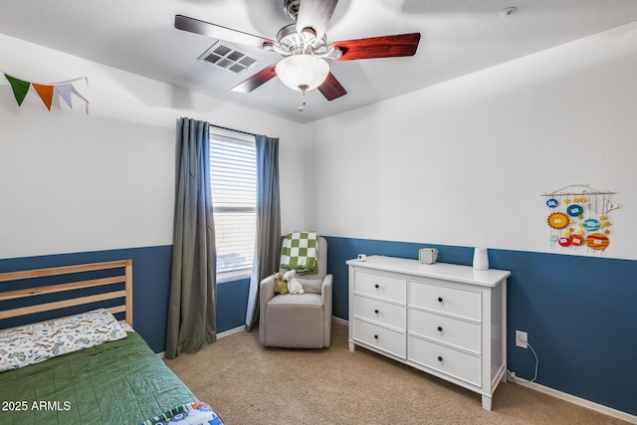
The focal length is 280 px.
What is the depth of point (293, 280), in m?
3.000
